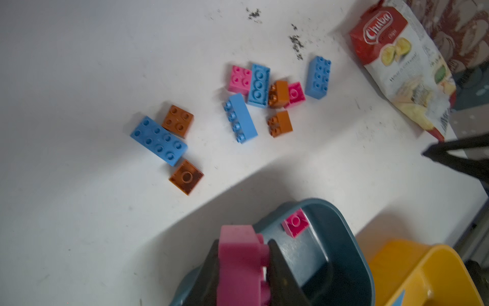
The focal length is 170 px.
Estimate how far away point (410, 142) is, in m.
0.361
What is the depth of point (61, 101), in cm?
21.8
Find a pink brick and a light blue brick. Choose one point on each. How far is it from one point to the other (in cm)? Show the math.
Pink brick: at (240, 82), depth ≈ 26.2 cm
Light blue brick: at (320, 65), depth ≈ 29.8 cm
Gap across the image ≈ 14.3 cm
Depth gap = 29.8 − 26.2 = 3.6 cm
Straight-line distance = √(gap across the image² + depth gap²) = √(14.3² + 3.6²) = 14.7 cm
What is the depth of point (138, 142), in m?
0.234
